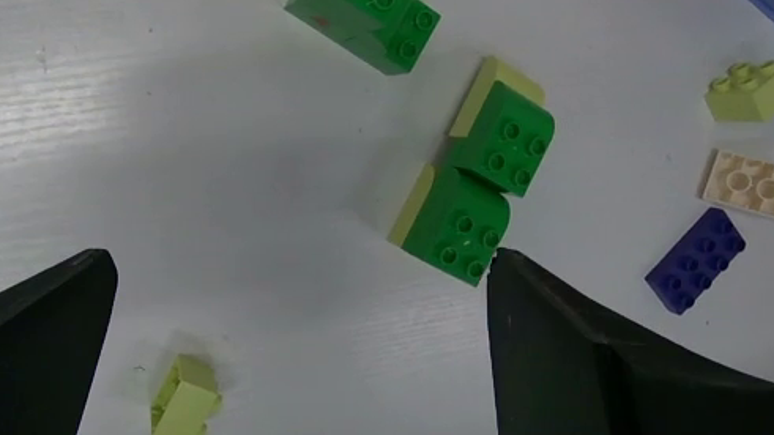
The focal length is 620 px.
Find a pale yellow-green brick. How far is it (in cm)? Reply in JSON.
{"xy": [752, 93], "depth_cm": 34.2}
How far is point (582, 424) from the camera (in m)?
0.085
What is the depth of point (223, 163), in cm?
30.4
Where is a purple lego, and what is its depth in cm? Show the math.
Pixel: (703, 254)
Edge pixels: (660, 299), (732, 222)
Apparent span = √((732 - 660)² + (299 - 222)²) = 105 px
True span ≈ 6.6 cm
Distance from the camera = focal length × true span / apparent span = 620 × 6.6 / 105 = 39.0 cm
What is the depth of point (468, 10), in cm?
32.5
